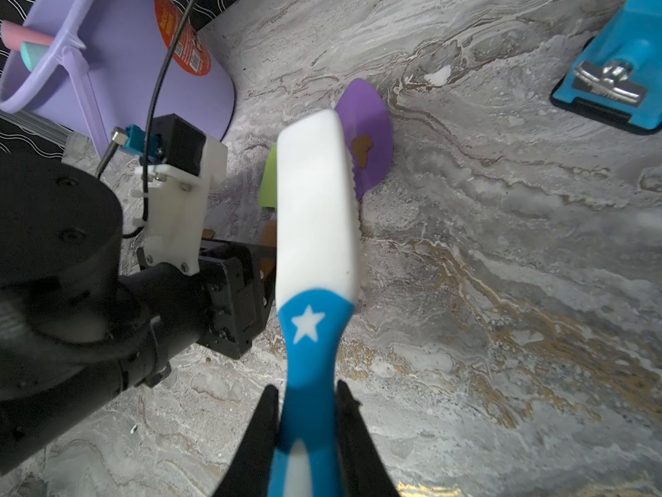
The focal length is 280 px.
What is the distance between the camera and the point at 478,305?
0.657 feet

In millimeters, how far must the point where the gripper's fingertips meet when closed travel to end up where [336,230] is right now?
57

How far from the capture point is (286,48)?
1.162 ft

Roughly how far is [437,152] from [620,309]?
0.476ft

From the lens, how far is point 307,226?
112 mm

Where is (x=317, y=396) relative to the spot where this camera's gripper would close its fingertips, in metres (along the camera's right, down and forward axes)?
(0.004, -0.009, -0.015)

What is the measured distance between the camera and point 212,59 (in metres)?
0.331

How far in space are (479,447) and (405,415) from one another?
0.146 feet

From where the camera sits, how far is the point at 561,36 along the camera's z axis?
0.221 m

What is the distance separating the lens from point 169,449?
27.7 centimetres

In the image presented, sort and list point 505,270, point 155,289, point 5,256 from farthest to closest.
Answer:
point 505,270 > point 155,289 > point 5,256

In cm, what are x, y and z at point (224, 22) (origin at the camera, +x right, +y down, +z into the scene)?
(-18.0, -35.2, 44.1)

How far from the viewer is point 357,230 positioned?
110 millimetres

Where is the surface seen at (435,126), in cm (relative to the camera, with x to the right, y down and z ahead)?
(8.8, -9.7, 24.4)

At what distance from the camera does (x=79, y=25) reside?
0.199 meters

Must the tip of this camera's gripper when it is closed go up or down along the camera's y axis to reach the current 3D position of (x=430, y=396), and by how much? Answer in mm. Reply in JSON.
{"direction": "down", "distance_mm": 45}

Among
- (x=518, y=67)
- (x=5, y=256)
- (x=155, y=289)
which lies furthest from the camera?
(x=518, y=67)

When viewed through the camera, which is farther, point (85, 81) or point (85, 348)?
point (85, 81)

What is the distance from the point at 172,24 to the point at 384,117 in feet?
0.788

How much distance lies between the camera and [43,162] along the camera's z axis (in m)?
0.088

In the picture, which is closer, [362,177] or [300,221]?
[300,221]

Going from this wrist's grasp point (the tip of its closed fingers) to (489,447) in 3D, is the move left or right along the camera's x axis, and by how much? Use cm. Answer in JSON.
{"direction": "right", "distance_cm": 10.3}

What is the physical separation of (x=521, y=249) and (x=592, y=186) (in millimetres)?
54

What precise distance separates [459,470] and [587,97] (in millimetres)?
238

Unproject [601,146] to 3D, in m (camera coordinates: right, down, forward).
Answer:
(0.173, -0.062, 0.195)

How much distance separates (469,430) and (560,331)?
7.9 centimetres

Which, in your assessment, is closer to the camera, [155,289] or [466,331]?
[155,289]
